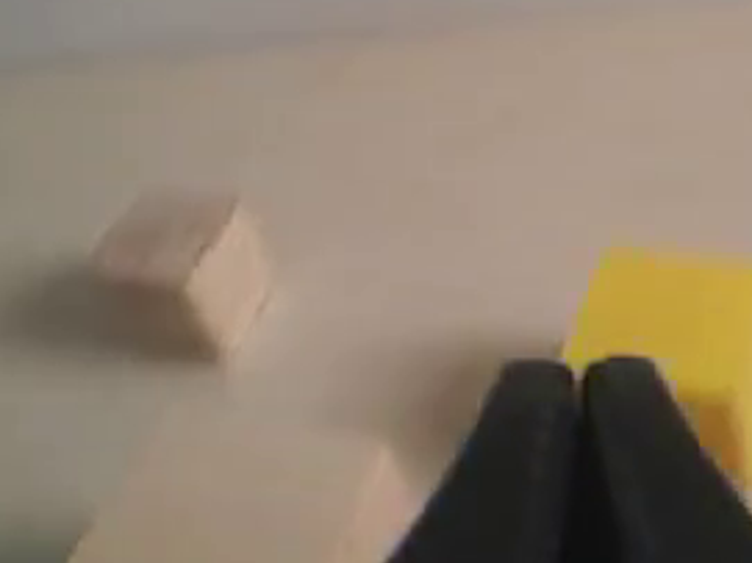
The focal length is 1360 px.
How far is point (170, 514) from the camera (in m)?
0.41
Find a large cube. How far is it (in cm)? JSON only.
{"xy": [692, 314], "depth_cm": 45.9}
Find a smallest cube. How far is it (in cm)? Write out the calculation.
Pixel: (187, 259)
Edges: (98, 274), (267, 274)
Apparent size = 267 - 98 = 169 px
Real size ≈ 6.6 cm
Depth = focal length × real size / apparent size = 1360 × 6.6 / 169 = 53.1 cm
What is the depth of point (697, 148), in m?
0.61
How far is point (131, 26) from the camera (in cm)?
74.9
